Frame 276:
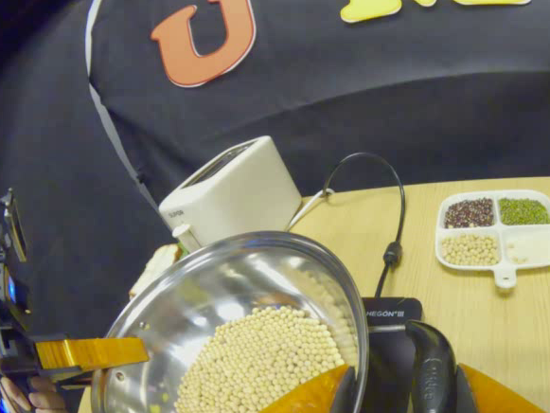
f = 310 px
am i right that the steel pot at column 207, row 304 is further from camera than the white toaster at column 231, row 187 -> No.
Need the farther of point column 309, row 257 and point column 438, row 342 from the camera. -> Point column 309, row 257.
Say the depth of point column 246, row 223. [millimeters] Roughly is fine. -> 438mm.
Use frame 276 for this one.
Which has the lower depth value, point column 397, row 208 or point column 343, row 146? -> Point column 397, row 208.
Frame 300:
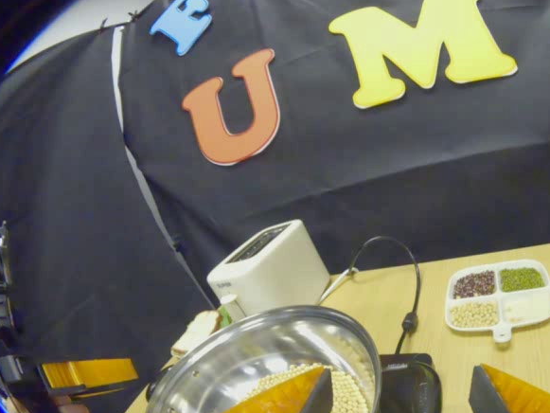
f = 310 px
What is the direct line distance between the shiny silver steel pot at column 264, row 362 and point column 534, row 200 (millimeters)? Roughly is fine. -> 623mm.
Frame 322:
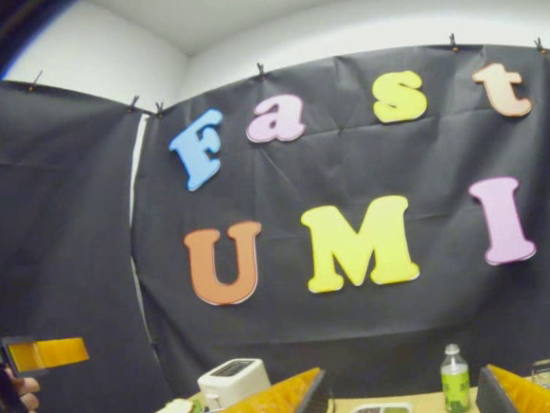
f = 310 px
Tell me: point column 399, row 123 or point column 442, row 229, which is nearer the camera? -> Point column 442, row 229.
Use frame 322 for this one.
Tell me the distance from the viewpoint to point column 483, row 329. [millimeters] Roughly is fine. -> 671mm.
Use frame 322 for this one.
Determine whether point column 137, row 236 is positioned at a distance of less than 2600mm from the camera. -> Yes.
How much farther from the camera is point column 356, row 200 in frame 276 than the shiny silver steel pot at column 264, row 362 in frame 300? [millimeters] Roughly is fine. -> 205mm.
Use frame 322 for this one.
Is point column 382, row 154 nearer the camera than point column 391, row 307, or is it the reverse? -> Point column 391, row 307.
